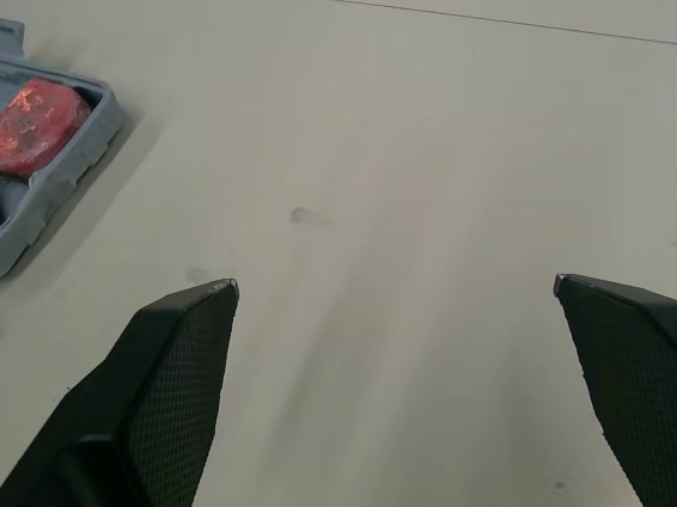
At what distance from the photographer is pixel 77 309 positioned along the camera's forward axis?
0.213 meters

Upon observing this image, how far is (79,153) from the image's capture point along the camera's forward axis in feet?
0.799

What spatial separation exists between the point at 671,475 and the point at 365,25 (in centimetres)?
27.3

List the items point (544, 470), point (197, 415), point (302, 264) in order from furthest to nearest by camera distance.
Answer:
point (302, 264) > point (544, 470) > point (197, 415)

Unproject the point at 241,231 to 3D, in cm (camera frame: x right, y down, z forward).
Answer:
(-4.5, -1.0, 21.8)

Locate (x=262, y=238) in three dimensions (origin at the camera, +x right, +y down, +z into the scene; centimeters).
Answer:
(-3.4, -0.7, 21.4)

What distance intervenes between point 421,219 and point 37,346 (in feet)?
0.578

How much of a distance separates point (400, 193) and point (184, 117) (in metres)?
0.136

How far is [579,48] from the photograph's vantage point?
0.777ft

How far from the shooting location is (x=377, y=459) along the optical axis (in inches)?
6.20

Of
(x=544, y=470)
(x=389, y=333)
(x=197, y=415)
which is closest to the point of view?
(x=197, y=415)

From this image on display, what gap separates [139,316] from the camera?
7.4cm

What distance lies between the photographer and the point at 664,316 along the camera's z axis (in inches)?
2.72

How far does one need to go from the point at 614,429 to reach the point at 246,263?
0.158m

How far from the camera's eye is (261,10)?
30.5cm

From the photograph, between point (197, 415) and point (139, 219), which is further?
point (139, 219)

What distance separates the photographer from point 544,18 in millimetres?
254

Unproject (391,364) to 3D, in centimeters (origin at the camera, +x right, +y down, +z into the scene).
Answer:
(2.0, 4.1, 17.4)

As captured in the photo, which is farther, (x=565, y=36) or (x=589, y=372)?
(x=565, y=36)

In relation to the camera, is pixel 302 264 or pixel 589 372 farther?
pixel 302 264

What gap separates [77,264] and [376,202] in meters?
0.145

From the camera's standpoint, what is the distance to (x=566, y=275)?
0.313 ft
